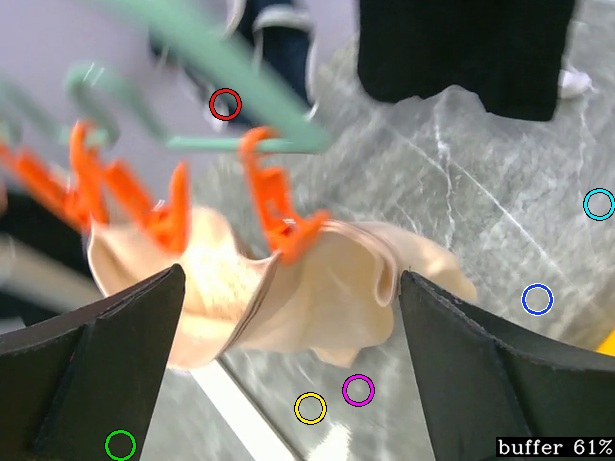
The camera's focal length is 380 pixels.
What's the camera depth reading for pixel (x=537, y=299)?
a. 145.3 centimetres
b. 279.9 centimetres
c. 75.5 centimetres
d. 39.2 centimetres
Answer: d
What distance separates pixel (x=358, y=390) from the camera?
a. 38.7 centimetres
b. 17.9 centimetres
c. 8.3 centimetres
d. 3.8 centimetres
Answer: a
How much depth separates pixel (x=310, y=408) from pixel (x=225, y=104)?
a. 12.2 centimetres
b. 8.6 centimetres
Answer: b
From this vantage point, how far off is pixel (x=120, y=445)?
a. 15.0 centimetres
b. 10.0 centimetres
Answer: b
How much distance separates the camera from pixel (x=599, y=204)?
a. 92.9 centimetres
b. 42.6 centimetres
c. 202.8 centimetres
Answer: b
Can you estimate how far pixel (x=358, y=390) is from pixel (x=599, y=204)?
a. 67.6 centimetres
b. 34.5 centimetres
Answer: b
